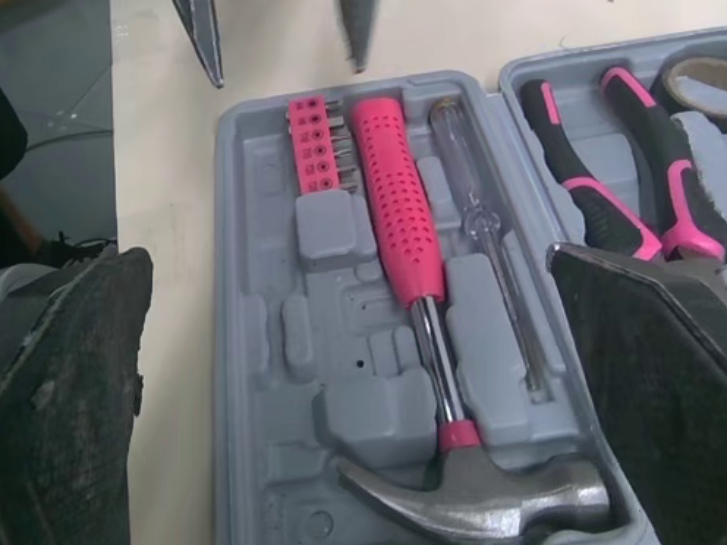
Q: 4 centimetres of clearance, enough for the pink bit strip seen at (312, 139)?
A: yes
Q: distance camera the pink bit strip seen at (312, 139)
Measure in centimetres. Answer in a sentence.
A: In this image, the depth of the pink bit strip seen at (312, 139) is roughly 24 centimetres.
